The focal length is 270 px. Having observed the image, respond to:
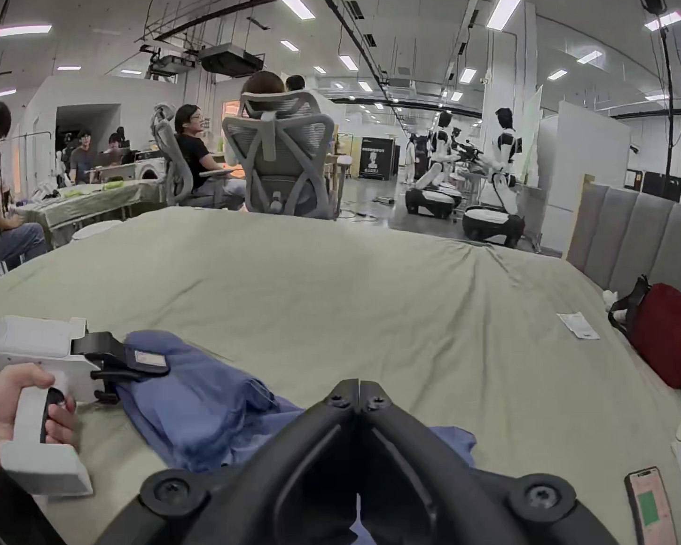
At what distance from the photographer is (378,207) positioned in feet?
13.02

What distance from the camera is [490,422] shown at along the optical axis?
267 millimetres

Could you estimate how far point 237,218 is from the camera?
1080 mm

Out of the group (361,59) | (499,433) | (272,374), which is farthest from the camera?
(361,59)

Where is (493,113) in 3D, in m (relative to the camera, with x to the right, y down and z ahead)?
(3.138, -3.350, 4.319)

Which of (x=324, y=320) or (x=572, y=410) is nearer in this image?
(x=572, y=410)

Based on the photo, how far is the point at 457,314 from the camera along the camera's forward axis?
0.50 meters

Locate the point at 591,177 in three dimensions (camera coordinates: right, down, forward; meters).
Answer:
(1.004, -0.383, 0.703)

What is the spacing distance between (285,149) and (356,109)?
6.93 m

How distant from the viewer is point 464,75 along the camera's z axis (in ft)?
16.54

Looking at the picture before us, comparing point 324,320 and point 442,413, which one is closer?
point 442,413

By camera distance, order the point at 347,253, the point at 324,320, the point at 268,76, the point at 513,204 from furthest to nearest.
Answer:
the point at 513,204, the point at 268,76, the point at 347,253, the point at 324,320

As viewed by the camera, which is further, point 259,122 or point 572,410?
point 259,122

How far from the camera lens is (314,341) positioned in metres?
0.41

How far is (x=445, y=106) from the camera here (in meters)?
6.14

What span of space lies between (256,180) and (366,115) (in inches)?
268.57

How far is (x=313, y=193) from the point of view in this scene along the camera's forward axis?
4.372ft

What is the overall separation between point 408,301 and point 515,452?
1.172ft

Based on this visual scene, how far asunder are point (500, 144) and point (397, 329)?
110.12 inches

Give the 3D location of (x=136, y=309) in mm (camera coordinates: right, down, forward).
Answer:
(-410, 76, 436)

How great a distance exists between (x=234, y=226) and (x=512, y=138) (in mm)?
2760

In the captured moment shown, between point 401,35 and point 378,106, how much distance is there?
7.204 feet

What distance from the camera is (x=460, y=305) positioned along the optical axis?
0.53 meters
